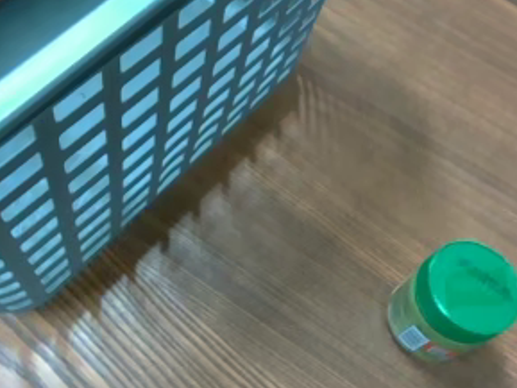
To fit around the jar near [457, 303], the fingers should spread 6.2 cm.
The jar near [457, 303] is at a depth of 37.5 cm.
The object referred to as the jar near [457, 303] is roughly 9.7 cm long.
